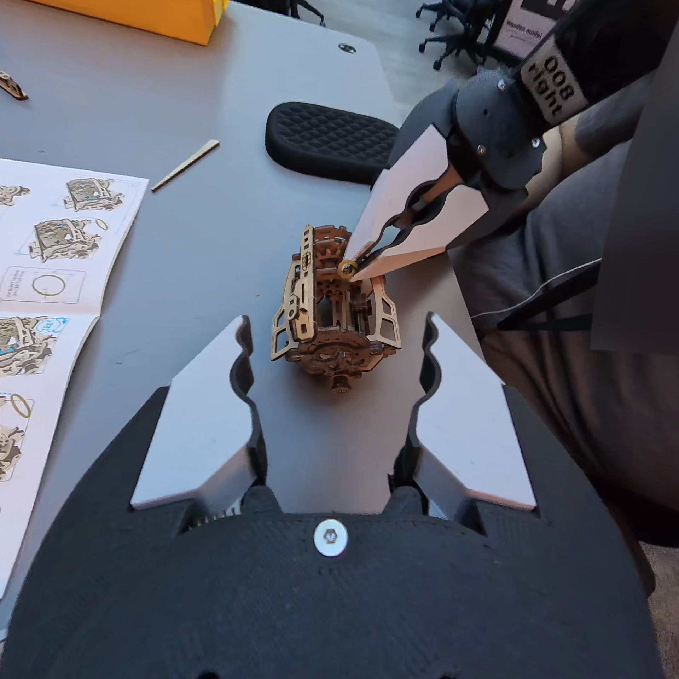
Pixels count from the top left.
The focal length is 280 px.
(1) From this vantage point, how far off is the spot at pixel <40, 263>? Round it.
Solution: approximately 0.20 metres
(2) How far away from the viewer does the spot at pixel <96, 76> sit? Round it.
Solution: approximately 0.32 metres
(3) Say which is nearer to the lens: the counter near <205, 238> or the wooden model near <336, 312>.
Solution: the wooden model
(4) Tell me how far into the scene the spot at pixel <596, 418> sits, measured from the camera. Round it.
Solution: approximately 0.24 metres
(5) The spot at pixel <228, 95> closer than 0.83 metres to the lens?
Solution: yes
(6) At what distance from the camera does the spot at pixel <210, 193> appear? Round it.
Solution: approximately 0.28 metres
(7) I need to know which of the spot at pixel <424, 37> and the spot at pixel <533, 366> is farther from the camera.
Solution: the spot at pixel <424, 37>
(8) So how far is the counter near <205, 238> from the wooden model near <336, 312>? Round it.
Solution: approximately 0.15 metres
